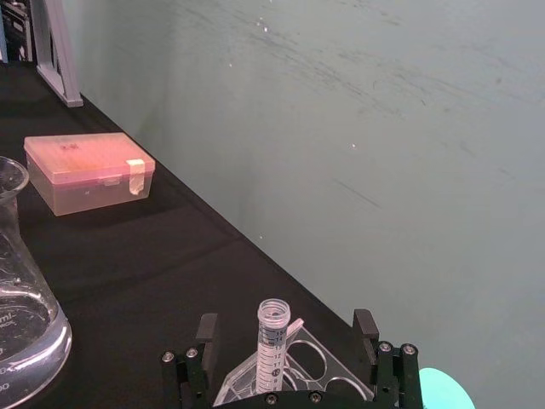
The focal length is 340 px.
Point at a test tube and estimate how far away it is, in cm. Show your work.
Position in the image: (273, 342)
Opposite edges: (257, 346), (285, 346)
Apparent size = 285 - 257 = 28 px
Actual size ≈ 1.6 cm
Depth = focal length · actual size / apparent size = 340 · 1.6 / 28 = 19.4 cm
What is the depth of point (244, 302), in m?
0.346
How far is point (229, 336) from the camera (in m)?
0.307
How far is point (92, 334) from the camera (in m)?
0.270
